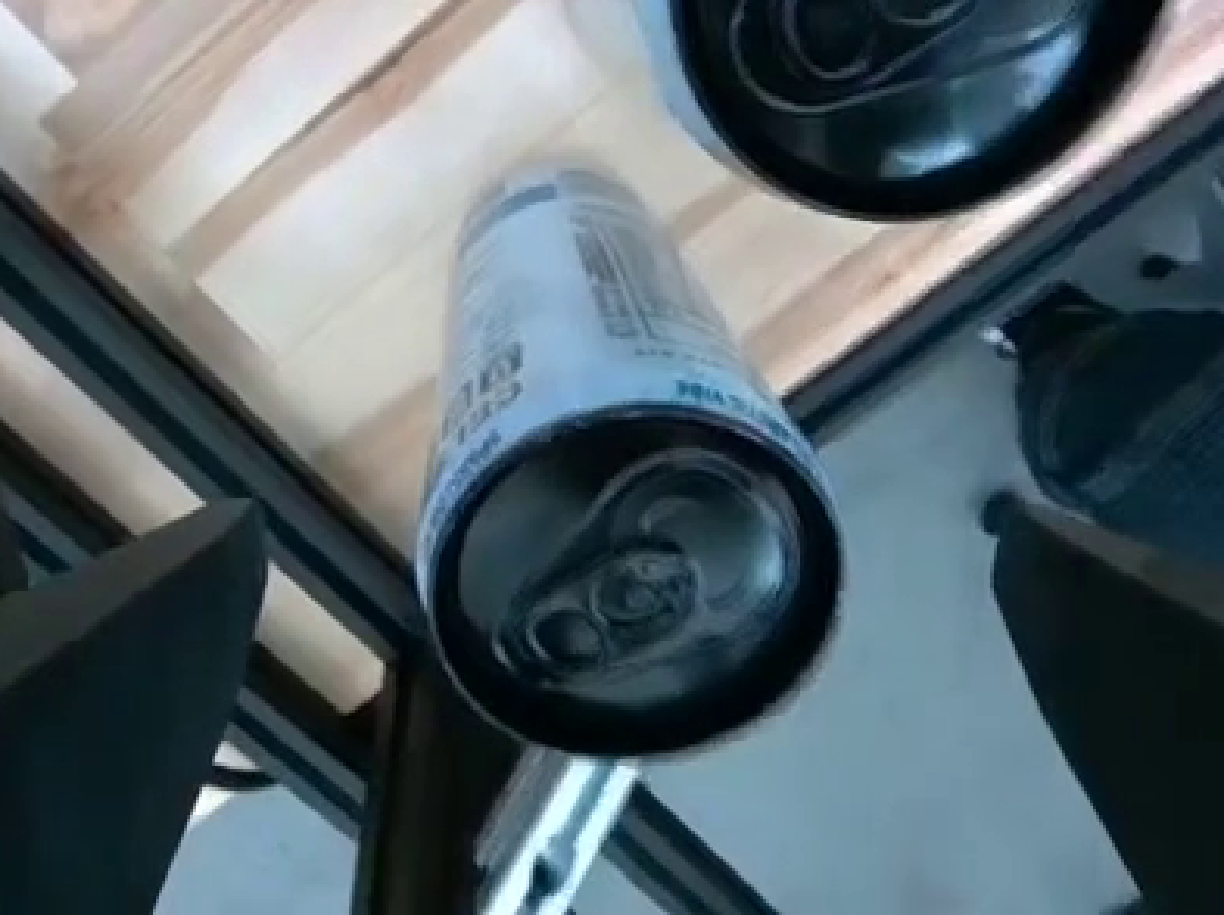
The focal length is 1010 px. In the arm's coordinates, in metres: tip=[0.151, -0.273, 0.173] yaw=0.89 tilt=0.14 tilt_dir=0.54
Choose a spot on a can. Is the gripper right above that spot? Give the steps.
Can: at (627, 539)
Where the gripper would land: (595, 455)
Offset right in the picture: about 0.004 m
Offset up in the picture: about -0.012 m
Picture right, in the arm's axes = (cos(yaw), sin(yaw)) = (cos(0.89), sin(0.89)) = (0.629, 0.777)
Picture up, in the arm's axes = (-sin(yaw), cos(yaw)) = (-0.777, 0.629)
Move = offset right * picture right + offset up * picture up = 0.004 * (0.629, 0.777) + (-0.012) * (-0.777, 0.629) = (0.012, -0.004) m
Target = tip + move = (0.151, -0.273) + (0.012, -0.004) = (0.163, -0.277) m
Distance to move = sqrt(0.012^2 + (-0.004)^2) = 0.013 m
Lined up (within 0.02 m)? 0.013 < 0.02, so yes
